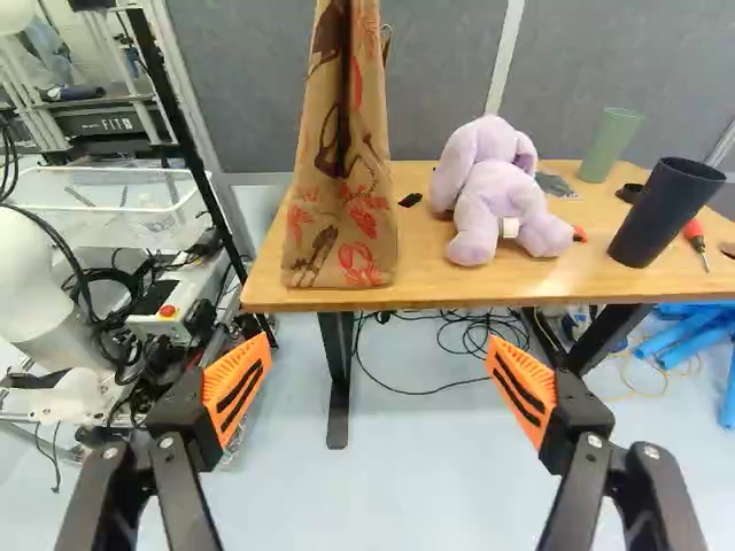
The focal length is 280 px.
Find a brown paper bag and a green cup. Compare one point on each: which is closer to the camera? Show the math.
Brown paper bag: pixel (340, 246), depth ~ 39.2 cm
Green cup: pixel (618, 125), depth ~ 66.9 cm
Comparison: 39.2 < 66.9
Closer: brown paper bag
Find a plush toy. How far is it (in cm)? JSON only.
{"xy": [484, 180], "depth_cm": 47.5}
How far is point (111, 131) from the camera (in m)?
2.365
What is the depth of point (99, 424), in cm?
56.8
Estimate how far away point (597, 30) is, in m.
0.754
